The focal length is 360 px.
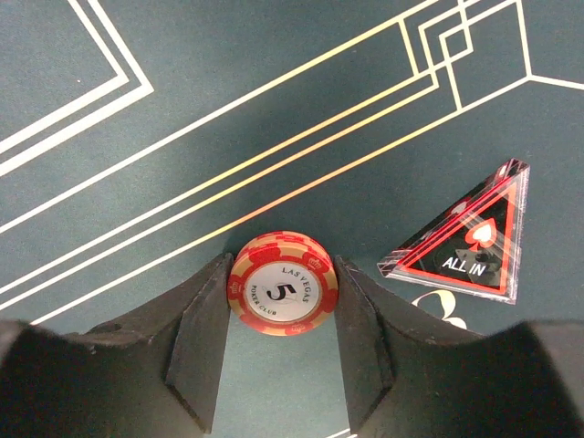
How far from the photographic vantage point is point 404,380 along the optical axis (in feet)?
0.20

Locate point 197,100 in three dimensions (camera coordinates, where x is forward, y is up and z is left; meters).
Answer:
(0.120, 0.039, 0.031)

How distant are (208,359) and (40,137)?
9.2 centimetres

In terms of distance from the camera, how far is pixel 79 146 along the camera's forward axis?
12.2cm

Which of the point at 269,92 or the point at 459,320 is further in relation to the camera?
the point at 459,320

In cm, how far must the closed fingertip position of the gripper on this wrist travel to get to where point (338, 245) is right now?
2.5

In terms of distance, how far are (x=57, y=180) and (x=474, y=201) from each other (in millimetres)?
160

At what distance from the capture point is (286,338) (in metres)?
0.17

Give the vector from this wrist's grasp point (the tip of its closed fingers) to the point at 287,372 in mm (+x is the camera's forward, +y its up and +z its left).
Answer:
(32, -60, -2)

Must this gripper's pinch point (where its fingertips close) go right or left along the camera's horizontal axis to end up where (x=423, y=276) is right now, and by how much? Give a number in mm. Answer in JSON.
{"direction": "right", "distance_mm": 61}

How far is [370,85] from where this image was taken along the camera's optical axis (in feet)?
0.41

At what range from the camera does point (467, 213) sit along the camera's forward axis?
0.483 ft

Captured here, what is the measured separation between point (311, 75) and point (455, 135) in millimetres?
61

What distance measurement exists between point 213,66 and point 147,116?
0.03 meters

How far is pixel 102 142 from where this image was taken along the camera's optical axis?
4.80 inches

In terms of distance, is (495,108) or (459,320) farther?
(459,320)

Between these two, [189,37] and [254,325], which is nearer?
[189,37]

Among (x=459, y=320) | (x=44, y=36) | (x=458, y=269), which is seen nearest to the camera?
(x=44, y=36)

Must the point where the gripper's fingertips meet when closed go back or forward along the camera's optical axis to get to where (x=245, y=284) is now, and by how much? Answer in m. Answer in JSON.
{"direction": "back", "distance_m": 0.023}

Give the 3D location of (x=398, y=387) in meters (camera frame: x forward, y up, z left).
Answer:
(0.064, -0.031, -0.020)

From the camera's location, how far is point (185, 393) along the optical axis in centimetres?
8.0

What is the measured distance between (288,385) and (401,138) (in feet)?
0.44

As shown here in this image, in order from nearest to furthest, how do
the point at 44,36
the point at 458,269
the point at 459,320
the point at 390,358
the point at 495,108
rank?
1. the point at 390,358
2. the point at 44,36
3. the point at 495,108
4. the point at 458,269
5. the point at 459,320

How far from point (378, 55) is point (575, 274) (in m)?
0.15

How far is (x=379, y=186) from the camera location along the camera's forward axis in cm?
14.2

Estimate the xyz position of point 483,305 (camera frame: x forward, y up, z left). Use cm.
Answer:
(17.8, -4.4, -9.6)

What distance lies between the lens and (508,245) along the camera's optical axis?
0.503ft
